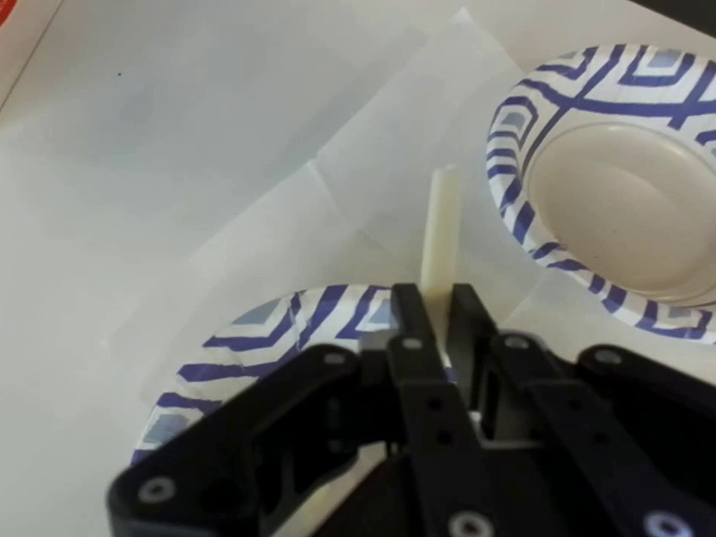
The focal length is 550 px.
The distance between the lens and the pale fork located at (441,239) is 0.169 m.
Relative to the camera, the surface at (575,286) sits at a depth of 0.254 m.
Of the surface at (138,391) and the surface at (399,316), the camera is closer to the surface at (399,316).
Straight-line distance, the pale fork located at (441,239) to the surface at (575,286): 0.113 m.
